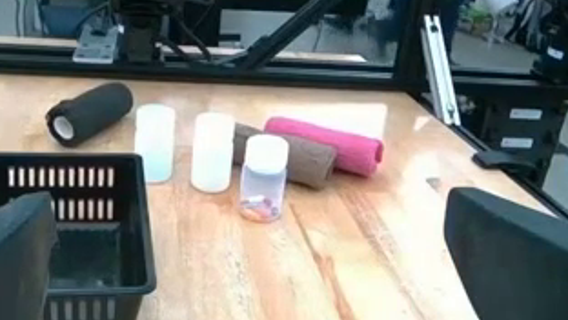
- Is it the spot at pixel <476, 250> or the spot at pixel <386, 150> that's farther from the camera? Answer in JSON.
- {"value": "spot at pixel <386, 150>"}
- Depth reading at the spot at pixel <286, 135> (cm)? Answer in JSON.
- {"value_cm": 53.9}
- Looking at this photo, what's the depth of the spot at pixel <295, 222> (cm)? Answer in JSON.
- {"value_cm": 47.2}
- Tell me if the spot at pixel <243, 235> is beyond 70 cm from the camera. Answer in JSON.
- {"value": false}
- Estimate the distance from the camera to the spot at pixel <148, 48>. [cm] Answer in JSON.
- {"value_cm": 73.0}
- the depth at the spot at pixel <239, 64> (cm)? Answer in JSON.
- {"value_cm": 77.2}
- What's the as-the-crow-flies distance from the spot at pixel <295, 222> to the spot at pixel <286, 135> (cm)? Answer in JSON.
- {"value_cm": 9.8}
